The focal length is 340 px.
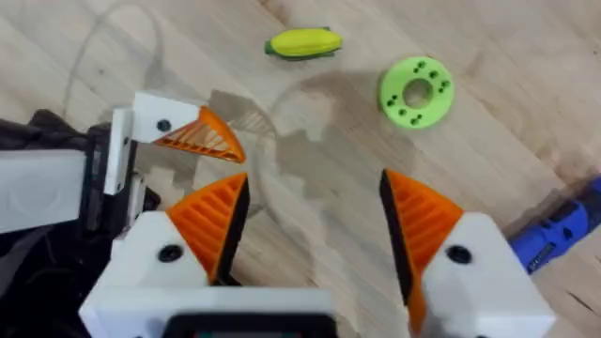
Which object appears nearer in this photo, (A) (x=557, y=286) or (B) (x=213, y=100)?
(B) (x=213, y=100)

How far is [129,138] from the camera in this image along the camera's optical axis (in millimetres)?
279

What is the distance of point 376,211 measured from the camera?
479 millimetres

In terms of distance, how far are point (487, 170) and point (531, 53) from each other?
6.09 inches

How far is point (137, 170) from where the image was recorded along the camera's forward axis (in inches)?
18.97

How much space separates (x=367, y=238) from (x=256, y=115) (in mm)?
232

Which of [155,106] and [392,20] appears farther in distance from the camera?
[392,20]

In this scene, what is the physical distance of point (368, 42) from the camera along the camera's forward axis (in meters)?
0.431

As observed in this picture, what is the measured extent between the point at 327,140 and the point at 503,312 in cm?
37.9

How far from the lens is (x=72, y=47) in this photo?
447mm

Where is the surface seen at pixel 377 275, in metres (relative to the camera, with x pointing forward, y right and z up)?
(0.500, 0.107, -0.163)

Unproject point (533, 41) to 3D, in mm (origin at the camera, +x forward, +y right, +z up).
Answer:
(422, 282, 151)

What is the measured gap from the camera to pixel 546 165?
45.4 cm

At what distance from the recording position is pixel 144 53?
0.445 m

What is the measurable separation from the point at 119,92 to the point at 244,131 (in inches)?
6.85

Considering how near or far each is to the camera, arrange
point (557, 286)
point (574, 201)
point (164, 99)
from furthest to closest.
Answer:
point (557, 286) > point (574, 201) > point (164, 99)

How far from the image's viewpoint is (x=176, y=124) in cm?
27.9

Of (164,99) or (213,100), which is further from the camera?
(213,100)

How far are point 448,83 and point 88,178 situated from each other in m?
0.394

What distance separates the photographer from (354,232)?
1.598 ft

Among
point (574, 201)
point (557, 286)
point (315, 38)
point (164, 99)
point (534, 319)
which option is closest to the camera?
point (534, 319)

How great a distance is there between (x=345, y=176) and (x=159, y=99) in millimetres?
269

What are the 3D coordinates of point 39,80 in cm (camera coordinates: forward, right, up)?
(45.9, -35.4, 11.2)
